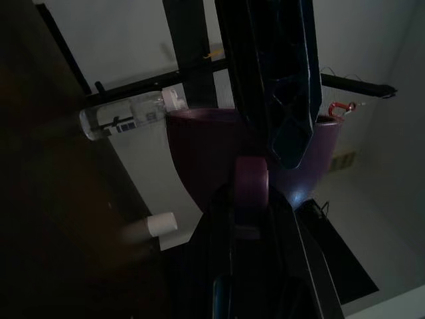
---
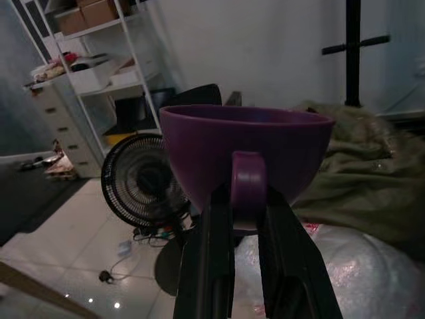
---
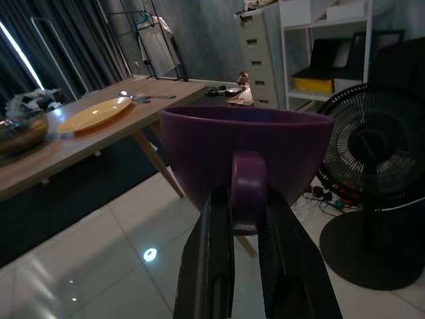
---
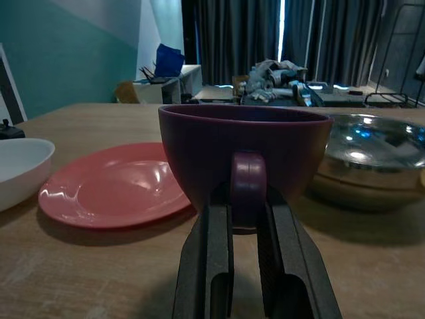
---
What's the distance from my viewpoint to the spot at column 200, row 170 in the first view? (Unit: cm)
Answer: 11.9
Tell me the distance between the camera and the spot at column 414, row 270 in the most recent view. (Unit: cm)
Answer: 19.9
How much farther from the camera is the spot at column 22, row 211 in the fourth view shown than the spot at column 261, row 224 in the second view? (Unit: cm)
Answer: 18.7
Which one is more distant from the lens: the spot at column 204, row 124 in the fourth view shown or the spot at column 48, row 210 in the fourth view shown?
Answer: spot at column 48, row 210 in the fourth view shown
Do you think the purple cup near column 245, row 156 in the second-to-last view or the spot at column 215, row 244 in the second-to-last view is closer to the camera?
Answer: spot at column 215, row 244 in the second-to-last view
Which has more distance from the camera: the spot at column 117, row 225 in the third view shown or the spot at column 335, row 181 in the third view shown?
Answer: spot at column 117, row 225 in the third view shown
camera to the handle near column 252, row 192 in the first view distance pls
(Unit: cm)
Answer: 9.0
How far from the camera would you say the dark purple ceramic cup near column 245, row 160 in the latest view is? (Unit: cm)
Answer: 9.7
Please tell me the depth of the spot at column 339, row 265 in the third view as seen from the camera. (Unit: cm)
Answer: 89.9
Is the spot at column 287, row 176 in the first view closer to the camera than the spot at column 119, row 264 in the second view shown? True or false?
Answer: true
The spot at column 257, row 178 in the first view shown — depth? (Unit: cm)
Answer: 9.0
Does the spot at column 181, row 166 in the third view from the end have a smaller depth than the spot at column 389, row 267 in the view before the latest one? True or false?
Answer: true
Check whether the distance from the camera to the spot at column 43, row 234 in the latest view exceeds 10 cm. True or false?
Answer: true
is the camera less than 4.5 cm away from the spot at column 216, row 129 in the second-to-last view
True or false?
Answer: false
